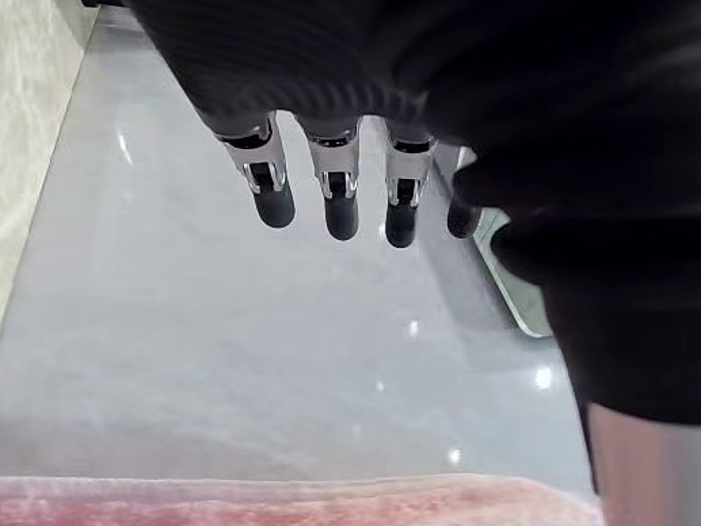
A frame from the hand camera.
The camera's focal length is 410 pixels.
Prompt: How far is pixel (551, 324) from me, looking through this camera?
Response: 5.7 centimetres or so.

Prompt: how far away is pixel (263, 30) from pixel (214, 100)
Response: About 2.9 centimetres, straight-line.

Prompt: How much is the distance from pixel (547, 82) to pixel (551, 324)?
Response: About 3.3 centimetres, straight-line.

Prompt: Depth reading at pixel (547, 82)?
Response: 4.5 centimetres, roughly.

Prompt: Pixel (263, 30) is how far from the camera?
Response: 6.8 centimetres from the camera.

Prompt: How much distance separates the camera from pixel (604, 488)?
Response: About 5.8 centimetres.

Prompt: Say how far pixel (381, 109) is from pixel (339, 87).
Response: Estimated: 1.1 centimetres.

